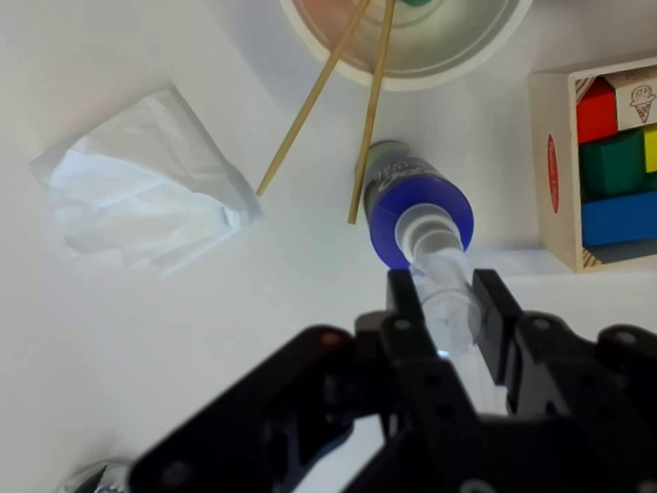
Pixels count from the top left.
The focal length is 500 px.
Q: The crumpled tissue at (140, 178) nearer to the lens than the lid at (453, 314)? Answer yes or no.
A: No.
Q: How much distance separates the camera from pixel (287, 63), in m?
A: 0.346
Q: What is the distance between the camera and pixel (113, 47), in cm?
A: 34.2
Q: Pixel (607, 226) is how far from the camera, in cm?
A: 33.2
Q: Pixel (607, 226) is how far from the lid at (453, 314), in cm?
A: 23.5
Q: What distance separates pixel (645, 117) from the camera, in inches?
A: 12.2
